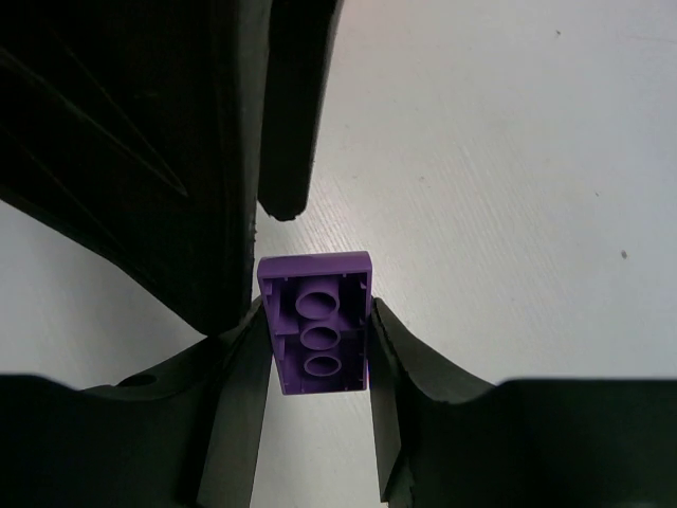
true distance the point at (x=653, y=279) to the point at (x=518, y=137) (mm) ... 167
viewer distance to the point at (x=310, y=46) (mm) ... 118
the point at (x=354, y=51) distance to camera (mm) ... 332
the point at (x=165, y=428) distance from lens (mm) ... 53
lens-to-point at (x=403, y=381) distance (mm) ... 77
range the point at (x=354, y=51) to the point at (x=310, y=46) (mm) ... 240
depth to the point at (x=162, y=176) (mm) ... 74
